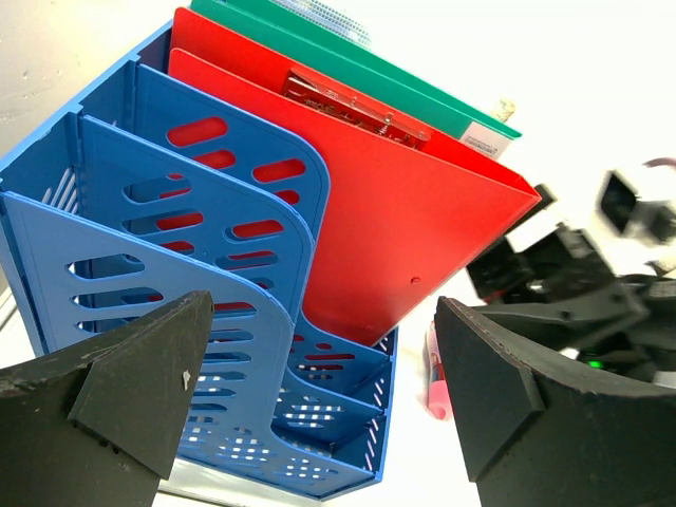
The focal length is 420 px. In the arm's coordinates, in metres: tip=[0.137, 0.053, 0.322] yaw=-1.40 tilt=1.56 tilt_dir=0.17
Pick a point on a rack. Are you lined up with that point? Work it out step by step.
Rack: pixel (262, 340)
Spot straight below the gripper: (190, 473)
Offset right in the image ~ -0.009 m (as if seen from straight overhead; perspective puts the point's pixel right of the landing spot)
Offset up in the image ~ 0.008 m
Image right, in the arm's axes = (cos(yaw), sin(yaw)) = (cos(-1.40), sin(-1.40)) = (0.170, -0.985)
Image up, in the arm's axes = (-sin(yaw), cos(yaw)) = (0.985, 0.170)
Move = offset right * image right + offset up * image up = -0.009 * (0.170, -0.985) + 0.008 * (0.985, 0.170) = (0.006, 0.010) m
Target = tip + move = (0.137, 0.053) + (0.006, 0.010) = (0.143, 0.063) m
Length of the move = sqrt(0.006**2 + 0.010**2) = 0.012 m
Lined up (within 0.02 m)? 0.012 < 0.02, so yes
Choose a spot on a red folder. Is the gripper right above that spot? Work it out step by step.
Red folder: pixel (423, 232)
Spot straight below the gripper: (190, 473)
Offset right in the image ~ 0.093 m
Offset up in the image ~ 0.114 m
Image right, in the arm's axes = (cos(yaw), sin(yaw)) = (cos(-1.40), sin(-1.40)) = (0.170, -0.985)
Image up, in the arm's axes = (-sin(yaw), cos(yaw)) = (0.985, 0.170)
Move = offset right * image right + offset up * image up = 0.093 * (0.170, -0.985) + 0.114 * (0.985, 0.170) = (0.128, -0.072) m
Target = tip + move = (0.137, 0.053) + (0.128, -0.072) = (0.265, -0.019) m
Length of the move = sqrt(0.128**2 + (-0.072)**2) = 0.147 m
Lined up (within 0.02 m)? 0.147 >= 0.02, so no
